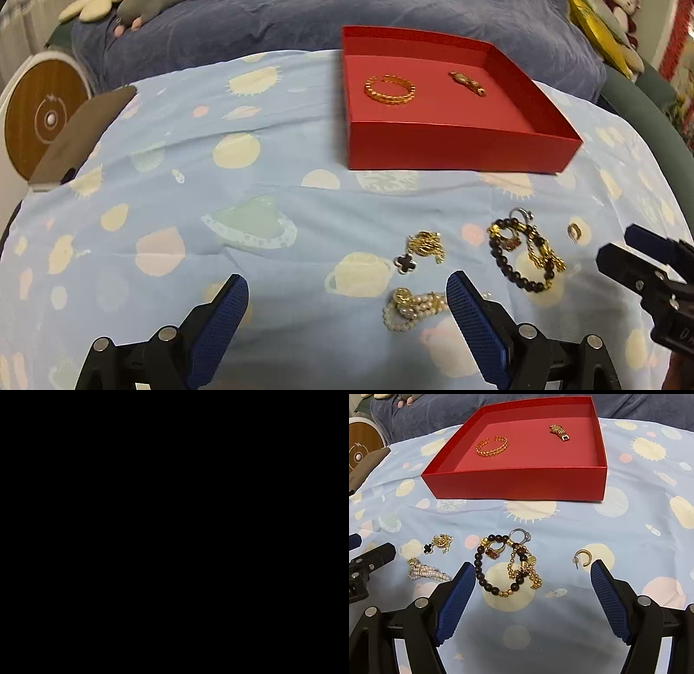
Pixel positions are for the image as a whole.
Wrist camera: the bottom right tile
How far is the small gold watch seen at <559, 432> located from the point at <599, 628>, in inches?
From the small gold watch seen at <559, 432> to the point at <599, 628> it is 12 inches.
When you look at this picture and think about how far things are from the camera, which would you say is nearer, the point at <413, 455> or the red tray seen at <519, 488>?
Between the red tray seen at <519, 488> and the point at <413, 455>, the nearer to the camera turns out to be the red tray seen at <519, 488>.
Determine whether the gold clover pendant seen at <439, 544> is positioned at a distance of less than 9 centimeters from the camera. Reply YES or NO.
NO
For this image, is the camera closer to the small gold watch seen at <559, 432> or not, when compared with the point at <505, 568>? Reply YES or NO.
NO
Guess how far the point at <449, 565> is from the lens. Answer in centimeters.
The z-distance from the camera to the point at <449, 565> is 21 centimeters.
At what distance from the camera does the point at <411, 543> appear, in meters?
The z-distance from the camera to the point at <411, 543> is 0.23 meters.
